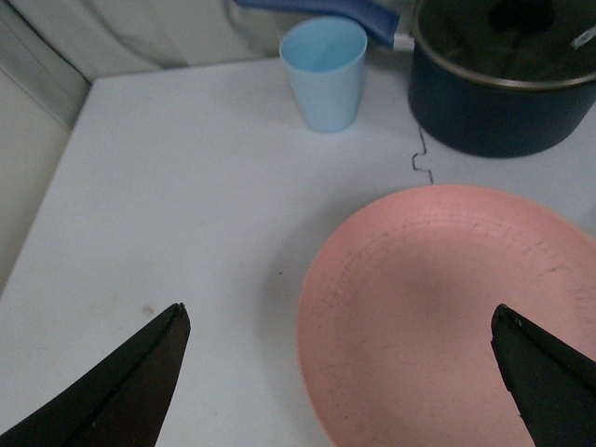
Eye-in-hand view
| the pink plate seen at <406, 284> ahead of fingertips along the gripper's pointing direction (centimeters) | 15.2 |
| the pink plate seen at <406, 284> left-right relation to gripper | right |
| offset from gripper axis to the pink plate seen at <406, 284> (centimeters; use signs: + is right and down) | [7.6, 11.3] |
